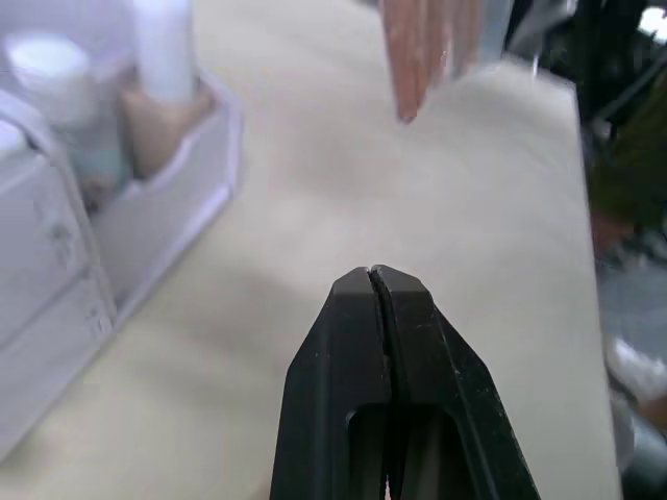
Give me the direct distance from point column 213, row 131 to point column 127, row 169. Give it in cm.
5.2 centimetres

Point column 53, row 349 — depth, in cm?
15.4 centimetres

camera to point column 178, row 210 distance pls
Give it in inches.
8.4 inches

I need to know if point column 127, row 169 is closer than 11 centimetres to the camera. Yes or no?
no

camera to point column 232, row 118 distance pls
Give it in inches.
8.9 inches

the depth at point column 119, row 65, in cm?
17.1 centimetres

